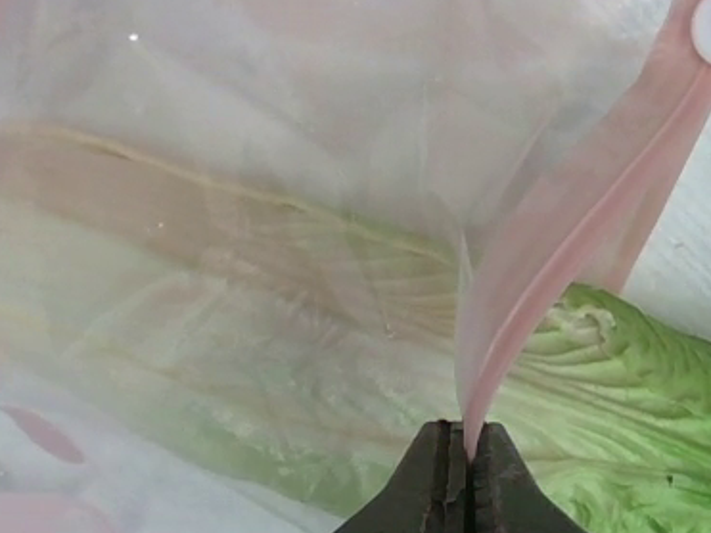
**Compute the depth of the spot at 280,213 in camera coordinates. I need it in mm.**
About 255 mm

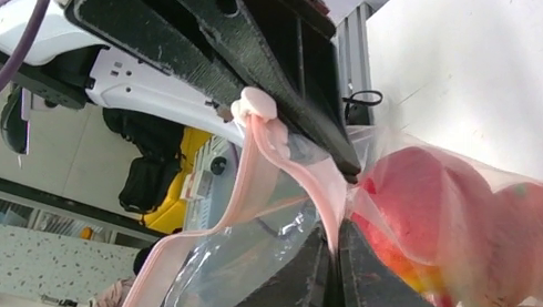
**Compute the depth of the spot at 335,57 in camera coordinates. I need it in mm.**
About 227 mm

